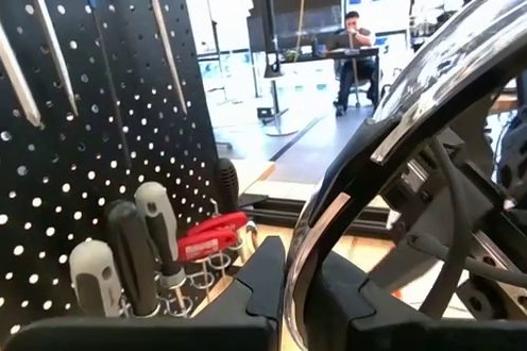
Relative to the gripper, the red T-handled driver near (231, 221) is on the left.
Along the gripper's pointing direction, the red T-handled driver near (231, 221) lies ahead of the fingertips by 261 mm.
